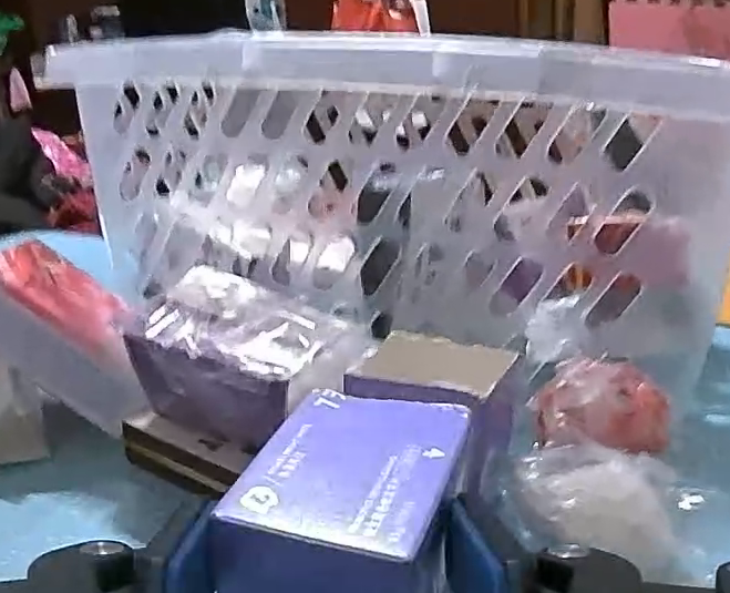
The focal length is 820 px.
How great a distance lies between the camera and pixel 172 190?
303 millimetres

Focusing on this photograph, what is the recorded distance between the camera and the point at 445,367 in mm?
207

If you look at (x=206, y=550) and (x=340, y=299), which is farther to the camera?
(x=340, y=299)

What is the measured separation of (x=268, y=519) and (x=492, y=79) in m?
0.15

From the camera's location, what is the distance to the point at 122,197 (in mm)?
315

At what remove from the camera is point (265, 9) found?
297.6 cm

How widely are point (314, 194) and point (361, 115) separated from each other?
0.04 meters

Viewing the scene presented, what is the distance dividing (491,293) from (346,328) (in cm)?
6.1

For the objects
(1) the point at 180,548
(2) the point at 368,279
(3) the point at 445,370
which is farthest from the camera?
(2) the point at 368,279

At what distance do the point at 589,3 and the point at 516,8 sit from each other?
1.283 feet

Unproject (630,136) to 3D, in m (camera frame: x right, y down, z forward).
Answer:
(0.078, -0.047, 0.233)

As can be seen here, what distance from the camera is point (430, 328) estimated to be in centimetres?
28.5

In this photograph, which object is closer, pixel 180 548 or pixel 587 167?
pixel 180 548

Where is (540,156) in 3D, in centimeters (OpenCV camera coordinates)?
(5.3, -4.2, 24.6)

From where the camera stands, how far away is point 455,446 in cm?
15.1

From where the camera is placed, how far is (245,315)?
9.39 inches

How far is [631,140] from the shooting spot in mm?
233

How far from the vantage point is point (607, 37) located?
263.0 cm

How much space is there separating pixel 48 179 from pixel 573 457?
1.28 m

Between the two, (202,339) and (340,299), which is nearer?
(202,339)

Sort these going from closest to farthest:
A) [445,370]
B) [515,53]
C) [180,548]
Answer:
[180,548] < [445,370] < [515,53]

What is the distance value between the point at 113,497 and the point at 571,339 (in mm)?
155

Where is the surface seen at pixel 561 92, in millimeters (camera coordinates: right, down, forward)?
(56, -58, 226)
